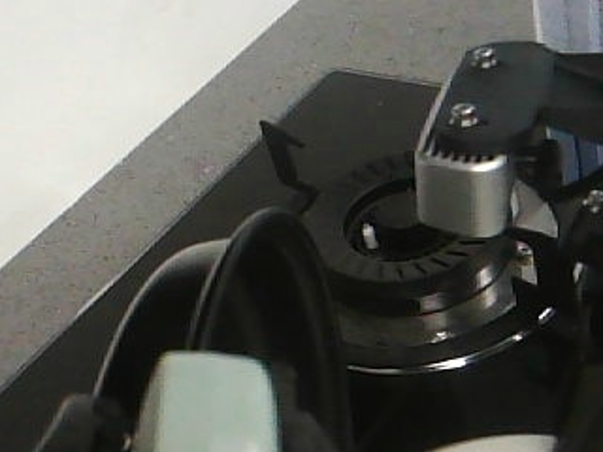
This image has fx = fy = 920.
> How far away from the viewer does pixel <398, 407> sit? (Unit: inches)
18.2 inches, roughly.
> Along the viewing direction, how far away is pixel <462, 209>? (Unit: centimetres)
I'd say 26.3 centimetres.
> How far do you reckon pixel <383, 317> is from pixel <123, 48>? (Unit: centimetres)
Close to 31.6 centimetres.
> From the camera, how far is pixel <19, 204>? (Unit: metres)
Looks like 0.648 metres.
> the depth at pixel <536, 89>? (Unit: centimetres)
Close to 27.0 centimetres.
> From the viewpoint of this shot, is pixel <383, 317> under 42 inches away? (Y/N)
Y
